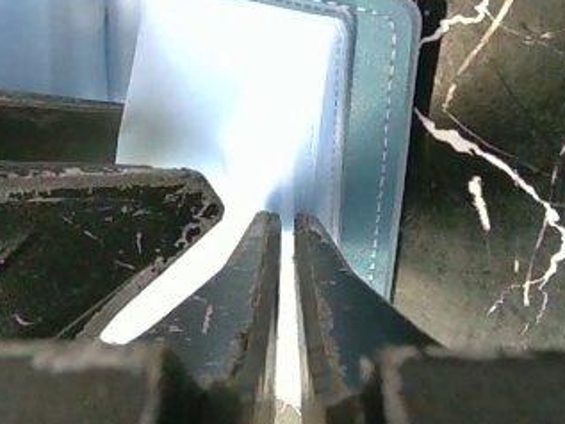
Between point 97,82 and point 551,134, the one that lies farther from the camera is point 97,82.
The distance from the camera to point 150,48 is 15.1 centimeters.
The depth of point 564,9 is 11.4 centimeters.
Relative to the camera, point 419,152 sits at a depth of 13.7 centimeters.
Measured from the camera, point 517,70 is 12.2 centimeters away.
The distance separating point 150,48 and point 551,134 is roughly 8.5 centimeters.
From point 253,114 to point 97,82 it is 4.8 centimeters.
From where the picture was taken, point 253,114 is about 14.1 centimeters away.
